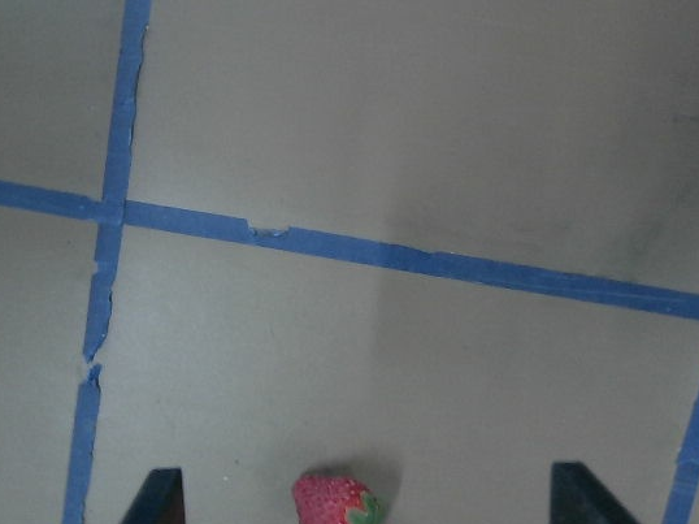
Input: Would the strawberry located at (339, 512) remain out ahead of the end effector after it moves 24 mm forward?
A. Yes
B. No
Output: A
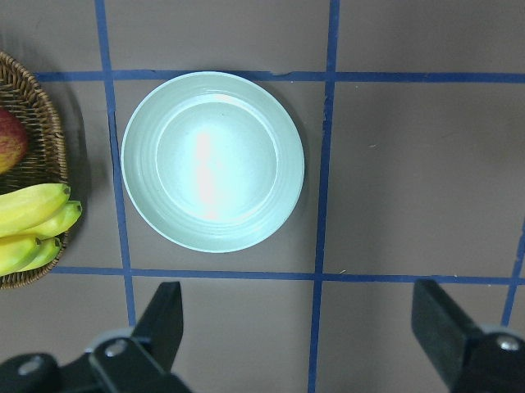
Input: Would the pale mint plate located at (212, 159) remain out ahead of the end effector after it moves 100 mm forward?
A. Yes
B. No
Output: A
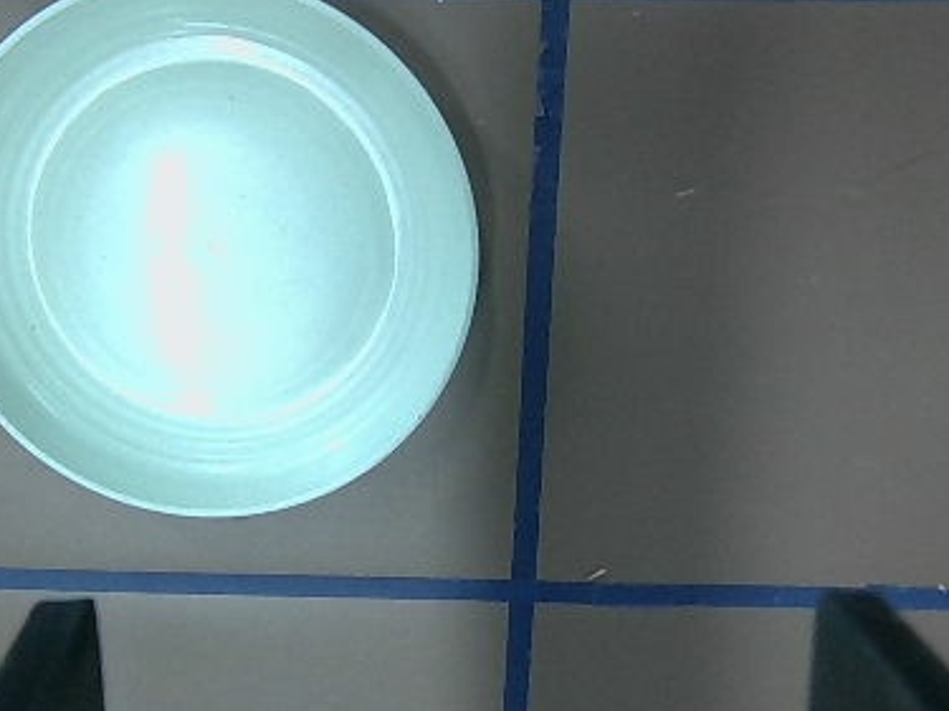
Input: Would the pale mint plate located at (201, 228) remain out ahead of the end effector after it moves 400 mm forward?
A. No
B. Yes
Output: A
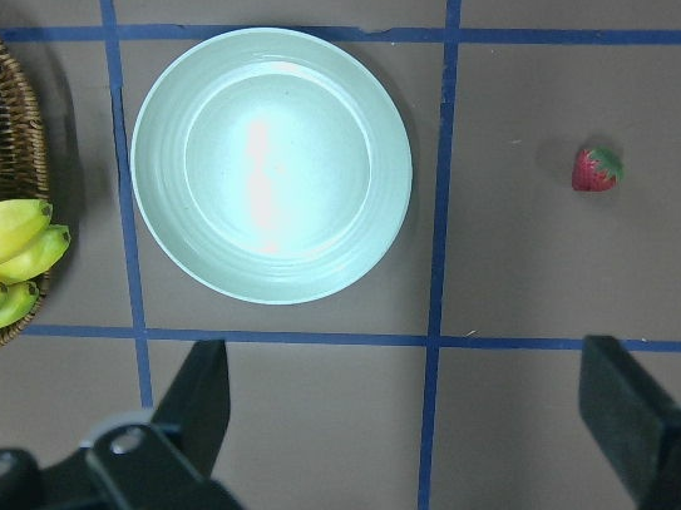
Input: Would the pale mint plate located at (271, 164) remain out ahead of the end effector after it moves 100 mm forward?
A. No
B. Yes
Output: B
